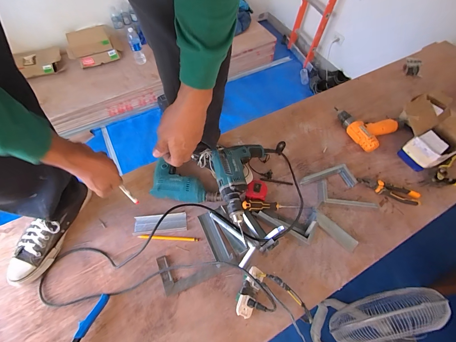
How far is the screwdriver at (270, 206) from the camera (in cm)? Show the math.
Opposite edges: (242, 206), (299, 206)
Real span parallel to the image plane ≈ 17.3 cm
Span in pixels = 299 - 242 = 57 px
Focal length ≈ 240 px
Distance from the camera = focal length * real span / span in pixels = 240 * 17.3 / 57 = 72.8 cm
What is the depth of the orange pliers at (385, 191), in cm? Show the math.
Opposite edges: (356, 179), (418, 200)
Real span parallel to the image plane ≈ 20.7 cm
Span in pixels = sqrt((418 - 356)^2 + (200 - 179)^2) = 65 px
Distance from the camera = focal length * real span / span in pixels = 240 * 20.7 / 65 = 76.4 cm
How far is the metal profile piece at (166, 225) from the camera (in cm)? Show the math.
Opposite edges: (134, 226), (187, 221)
Real span parallel to the image plane ≈ 15.5 cm
Span in pixels = sqrt((187 - 134)^2 + (226 - 221)^2) = 53 px
Distance from the camera = focal length * real span / span in pixels = 240 * 15.5 / 53 = 70.2 cm
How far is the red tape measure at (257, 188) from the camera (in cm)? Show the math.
Opposite edges: (246, 190), (267, 190)
Real span parallel to the image plane ≈ 6.5 cm
Span in pixels = 267 - 246 = 21 px
Distance from the camera = focal length * real span / span in pixels = 240 * 6.5 / 21 = 74.3 cm
